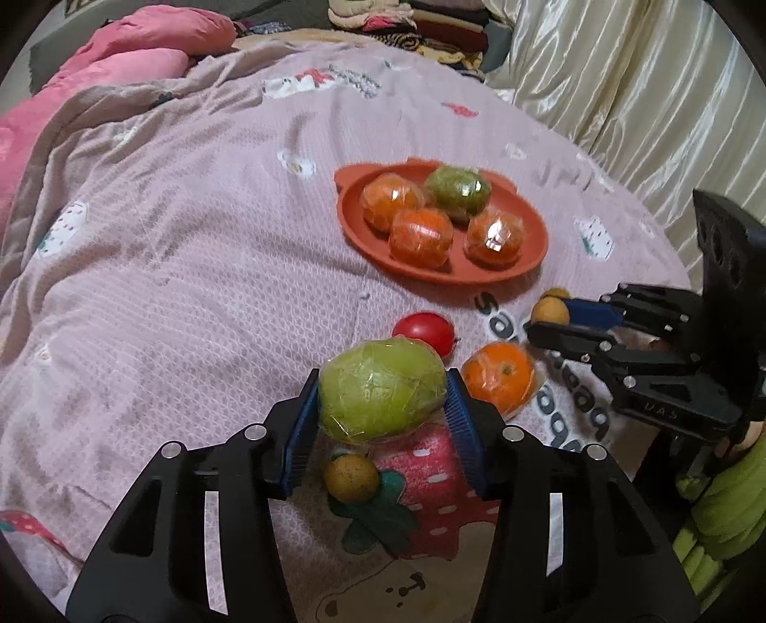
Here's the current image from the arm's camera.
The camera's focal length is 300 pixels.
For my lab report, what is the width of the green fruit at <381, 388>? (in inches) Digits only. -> 1.8
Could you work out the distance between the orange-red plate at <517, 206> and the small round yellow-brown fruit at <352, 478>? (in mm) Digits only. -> 229
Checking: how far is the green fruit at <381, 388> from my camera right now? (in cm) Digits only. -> 9.3
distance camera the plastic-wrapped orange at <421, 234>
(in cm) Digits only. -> 16.3
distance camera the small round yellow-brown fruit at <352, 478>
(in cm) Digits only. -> 10.5
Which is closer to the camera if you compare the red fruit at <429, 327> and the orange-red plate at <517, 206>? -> red fruit
